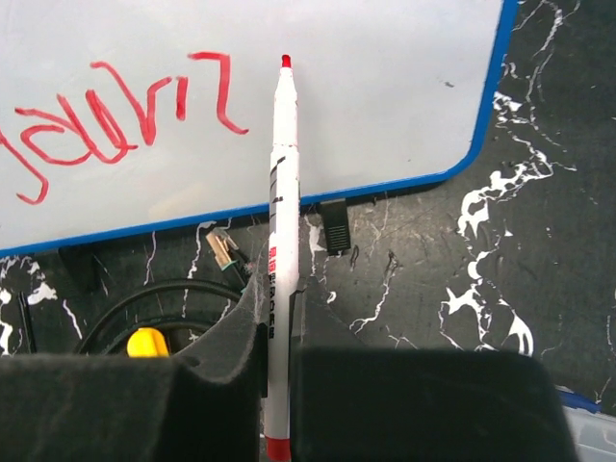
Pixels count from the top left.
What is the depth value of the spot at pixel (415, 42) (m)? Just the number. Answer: 0.162
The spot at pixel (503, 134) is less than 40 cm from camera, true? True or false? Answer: True
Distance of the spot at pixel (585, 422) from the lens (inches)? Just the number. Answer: 7.1
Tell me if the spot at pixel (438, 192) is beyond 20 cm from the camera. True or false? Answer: True
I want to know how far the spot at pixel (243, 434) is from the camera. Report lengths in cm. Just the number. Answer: 6.1
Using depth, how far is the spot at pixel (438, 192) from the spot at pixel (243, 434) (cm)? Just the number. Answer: 20.4
